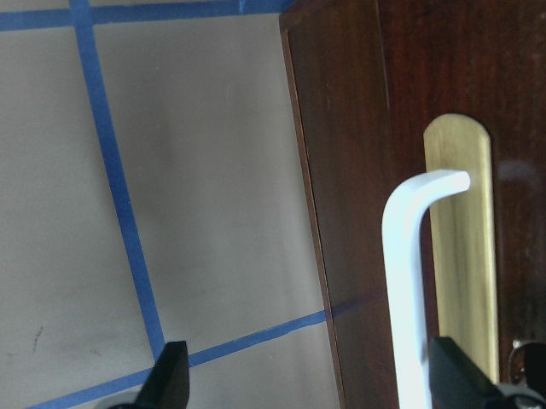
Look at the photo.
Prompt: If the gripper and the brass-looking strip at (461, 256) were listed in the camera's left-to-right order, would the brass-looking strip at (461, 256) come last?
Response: Yes.

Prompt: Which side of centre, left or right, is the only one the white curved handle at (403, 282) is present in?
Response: Right.

